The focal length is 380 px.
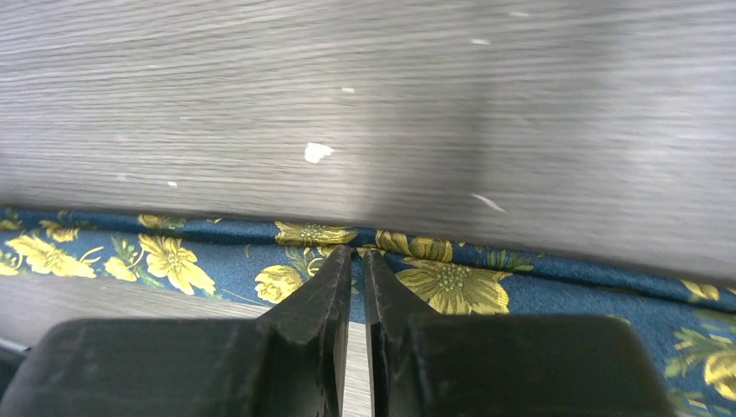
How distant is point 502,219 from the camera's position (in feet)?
0.421

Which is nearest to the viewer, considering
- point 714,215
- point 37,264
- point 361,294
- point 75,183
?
point 714,215

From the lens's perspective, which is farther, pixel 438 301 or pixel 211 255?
pixel 211 255

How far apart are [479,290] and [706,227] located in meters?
0.068

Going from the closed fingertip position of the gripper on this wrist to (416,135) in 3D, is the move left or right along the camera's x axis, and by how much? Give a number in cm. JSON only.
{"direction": "right", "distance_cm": 2.1}

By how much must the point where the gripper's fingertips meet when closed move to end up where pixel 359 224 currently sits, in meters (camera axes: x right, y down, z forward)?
(0.002, -0.014, 0.001)

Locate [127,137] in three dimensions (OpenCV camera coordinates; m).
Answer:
(-0.113, -0.036, 0.177)

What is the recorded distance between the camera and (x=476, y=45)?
10.9cm

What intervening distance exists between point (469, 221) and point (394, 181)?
31 millimetres

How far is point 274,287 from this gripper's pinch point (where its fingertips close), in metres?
0.043

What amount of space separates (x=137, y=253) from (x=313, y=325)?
161mm

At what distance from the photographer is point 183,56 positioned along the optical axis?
0.146 m

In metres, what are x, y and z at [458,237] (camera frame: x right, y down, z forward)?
(0.035, 0.009, 0.137)

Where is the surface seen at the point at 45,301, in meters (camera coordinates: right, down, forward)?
(-0.244, 0.068, 0.285)

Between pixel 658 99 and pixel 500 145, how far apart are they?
4.1 centimetres

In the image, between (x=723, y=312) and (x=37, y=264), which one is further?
(x=37, y=264)

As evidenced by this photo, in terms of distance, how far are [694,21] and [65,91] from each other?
0.791 feet

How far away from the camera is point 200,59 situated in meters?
0.144

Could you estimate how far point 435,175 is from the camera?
0.130 meters

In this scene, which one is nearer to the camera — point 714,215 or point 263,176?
point 714,215

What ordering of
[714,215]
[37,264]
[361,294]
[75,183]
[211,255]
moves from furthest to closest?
[37,264]
[75,183]
[211,255]
[361,294]
[714,215]

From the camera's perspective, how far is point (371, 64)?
0.401 ft

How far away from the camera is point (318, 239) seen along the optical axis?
0.155 meters

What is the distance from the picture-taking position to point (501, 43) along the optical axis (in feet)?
0.349

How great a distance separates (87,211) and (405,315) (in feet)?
0.708

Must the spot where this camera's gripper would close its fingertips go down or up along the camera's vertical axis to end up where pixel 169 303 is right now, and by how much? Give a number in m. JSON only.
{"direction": "down", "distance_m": 0.036}

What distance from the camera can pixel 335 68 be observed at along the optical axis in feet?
0.416
